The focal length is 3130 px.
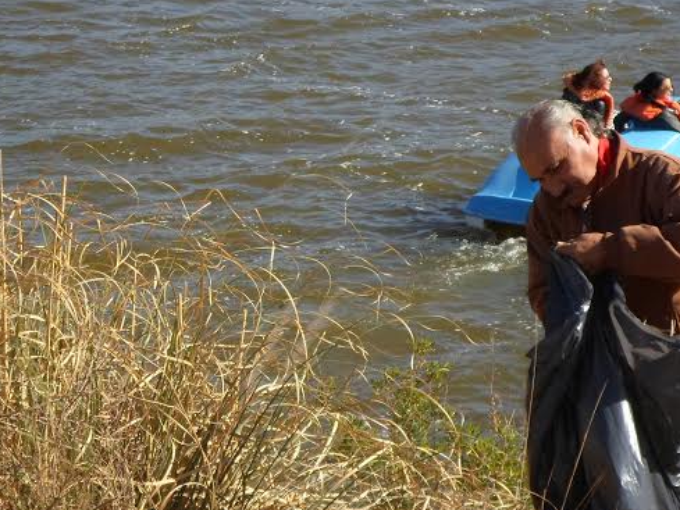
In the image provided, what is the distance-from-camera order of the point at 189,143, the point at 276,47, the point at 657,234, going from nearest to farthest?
the point at 657,234 → the point at 189,143 → the point at 276,47

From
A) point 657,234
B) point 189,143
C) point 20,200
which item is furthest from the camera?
point 189,143

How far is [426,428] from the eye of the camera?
37.7ft

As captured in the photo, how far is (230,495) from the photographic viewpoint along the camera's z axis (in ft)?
31.3

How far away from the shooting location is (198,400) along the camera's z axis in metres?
9.72

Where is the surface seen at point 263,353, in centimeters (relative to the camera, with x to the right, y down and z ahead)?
(-24, 31, 991)

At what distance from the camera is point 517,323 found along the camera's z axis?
21519 mm

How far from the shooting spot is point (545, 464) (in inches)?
356

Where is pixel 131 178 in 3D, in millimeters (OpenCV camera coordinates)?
(-1727, -633, 25884)

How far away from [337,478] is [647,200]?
194 centimetres

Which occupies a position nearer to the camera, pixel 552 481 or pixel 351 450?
pixel 552 481

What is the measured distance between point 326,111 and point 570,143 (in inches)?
833

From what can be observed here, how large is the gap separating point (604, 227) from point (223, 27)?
25.3 metres

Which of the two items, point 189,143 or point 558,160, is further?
point 189,143

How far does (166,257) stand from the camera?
10991mm

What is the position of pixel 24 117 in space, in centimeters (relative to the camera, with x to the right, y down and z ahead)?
(-287, -125, 2842)

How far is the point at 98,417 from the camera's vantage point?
903cm

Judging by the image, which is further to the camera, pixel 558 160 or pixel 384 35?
pixel 384 35

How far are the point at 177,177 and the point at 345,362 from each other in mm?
9073

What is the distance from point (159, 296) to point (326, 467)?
35.2 inches

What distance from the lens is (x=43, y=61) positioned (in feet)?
104

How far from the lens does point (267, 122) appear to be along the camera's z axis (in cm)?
2889

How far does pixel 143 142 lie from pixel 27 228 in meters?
12.8
